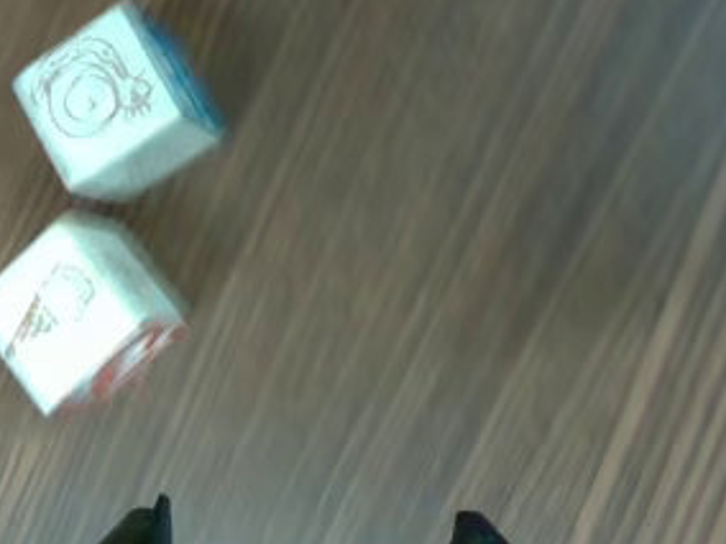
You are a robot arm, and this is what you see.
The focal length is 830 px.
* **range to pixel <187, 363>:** 8 inches
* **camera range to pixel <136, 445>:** 8 inches
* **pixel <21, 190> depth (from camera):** 8 inches
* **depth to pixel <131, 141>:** 7 inches
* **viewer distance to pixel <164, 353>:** 8 inches
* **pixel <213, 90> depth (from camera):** 8 inches
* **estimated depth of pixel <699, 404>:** 7 inches
